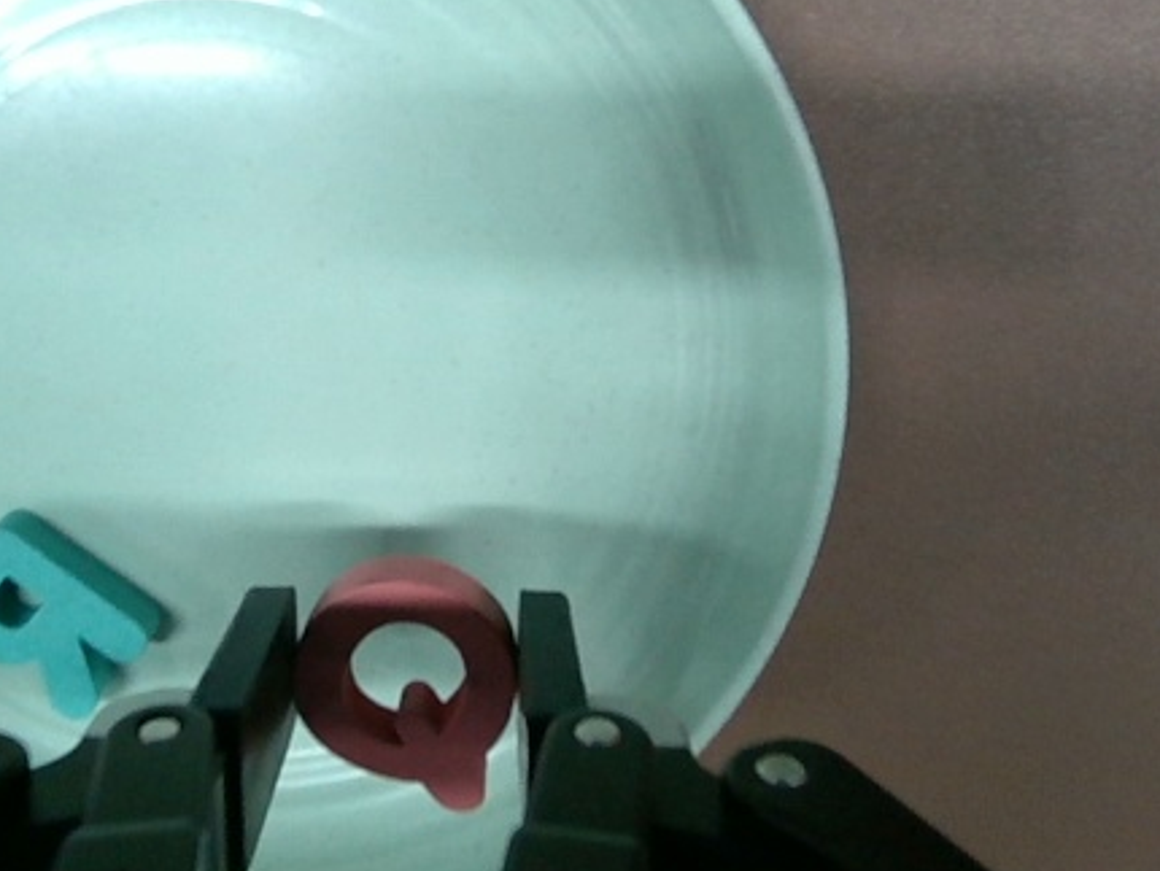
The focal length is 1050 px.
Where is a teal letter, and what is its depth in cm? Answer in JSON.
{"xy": [33, 597], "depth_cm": 18.4}
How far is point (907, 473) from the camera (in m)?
0.19
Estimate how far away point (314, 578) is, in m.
0.19
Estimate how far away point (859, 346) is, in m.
0.18
